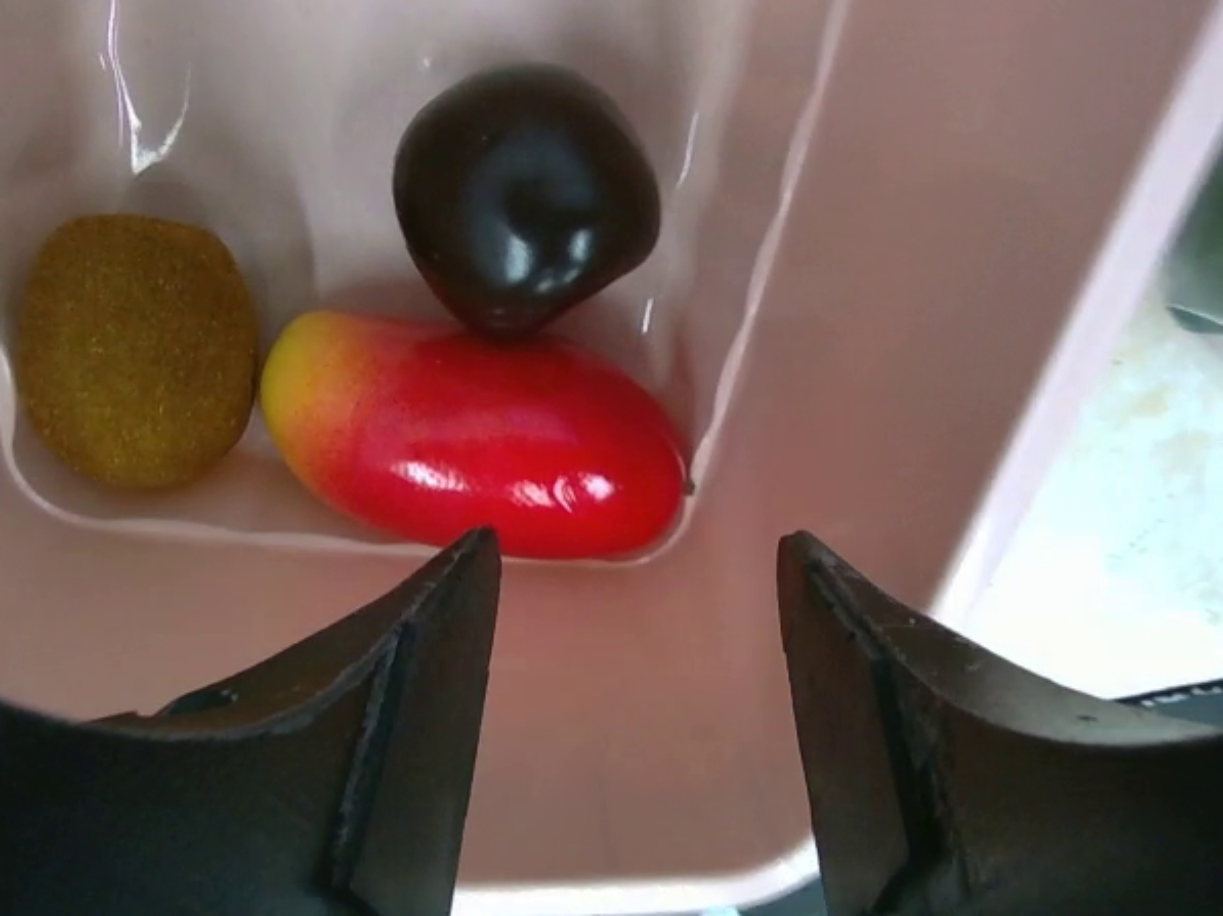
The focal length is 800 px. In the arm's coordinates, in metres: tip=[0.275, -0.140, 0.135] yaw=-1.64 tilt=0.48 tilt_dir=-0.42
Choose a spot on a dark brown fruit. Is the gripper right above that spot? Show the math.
Dark brown fruit: pixel (136, 339)
Where the gripper would land: (604, 438)
Offset right in the picture ≈ -0.106 m
Offset up in the picture ≈ 0.028 m
Picture right, in the arm's axes = (cos(yaw), sin(yaw)) = (cos(-1.64), sin(-1.64)) = (-0.069, -0.998)
Picture up, in the arm's axes = (-sin(yaw), cos(yaw)) = (0.998, -0.069)
Move = offset right × picture right + offset up × picture up = -0.106 × (-0.069, -0.998) + 0.028 × (0.998, -0.069) = (0.035, 0.104) m
New position = tip + move = (0.275, -0.140) + (0.035, 0.104) = (0.310, -0.036) m
Length of the move = √(0.035² + 0.104²) = 0.110 m
Lined up (within 0.02 m)? 0.110 ≥ 0.02, so no
